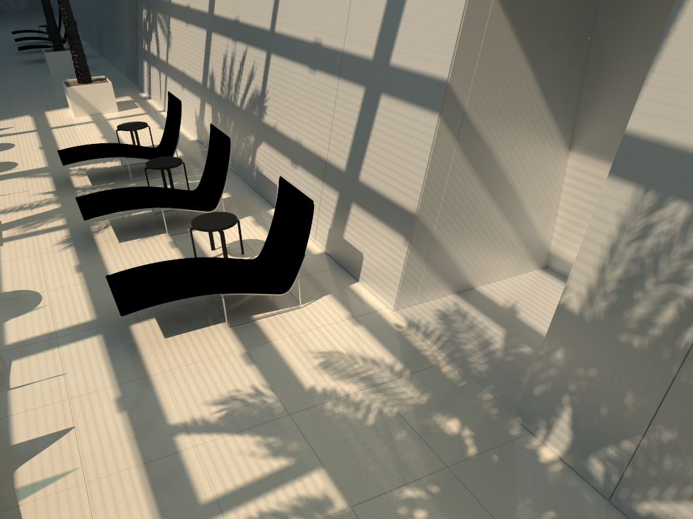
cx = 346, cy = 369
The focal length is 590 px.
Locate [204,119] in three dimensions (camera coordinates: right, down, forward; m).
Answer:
(-2.76, -4.83, 11.42)

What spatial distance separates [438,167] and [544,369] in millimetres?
2288

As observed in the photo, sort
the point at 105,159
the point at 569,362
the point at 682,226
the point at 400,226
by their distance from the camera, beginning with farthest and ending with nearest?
the point at 105,159
the point at 400,226
the point at 569,362
the point at 682,226

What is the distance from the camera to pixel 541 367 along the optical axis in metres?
4.56

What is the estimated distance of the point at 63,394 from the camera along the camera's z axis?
5.28m

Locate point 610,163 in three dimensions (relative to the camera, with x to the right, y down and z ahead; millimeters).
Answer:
(2614, -2040, 5835)

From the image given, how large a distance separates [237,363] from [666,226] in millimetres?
3698

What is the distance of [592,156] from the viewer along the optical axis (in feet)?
19.7

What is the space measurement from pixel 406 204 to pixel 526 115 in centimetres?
143

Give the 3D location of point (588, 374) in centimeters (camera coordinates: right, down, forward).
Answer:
(171, 3, 418)

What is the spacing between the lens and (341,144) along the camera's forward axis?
690cm

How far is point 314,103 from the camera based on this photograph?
738 cm

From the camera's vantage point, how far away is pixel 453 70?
5.15 meters

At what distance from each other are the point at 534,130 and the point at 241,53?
220 inches

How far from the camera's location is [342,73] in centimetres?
670

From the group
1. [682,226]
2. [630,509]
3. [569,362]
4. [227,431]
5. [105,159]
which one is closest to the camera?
[682,226]

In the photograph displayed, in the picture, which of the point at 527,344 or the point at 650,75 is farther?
the point at 527,344

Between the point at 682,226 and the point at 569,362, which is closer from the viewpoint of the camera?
the point at 682,226

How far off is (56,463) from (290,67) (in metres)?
5.98

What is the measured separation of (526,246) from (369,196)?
6.14ft

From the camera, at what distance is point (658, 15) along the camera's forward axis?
5.00 m

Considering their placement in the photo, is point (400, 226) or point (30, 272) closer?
point (400, 226)

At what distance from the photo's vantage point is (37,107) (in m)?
14.7
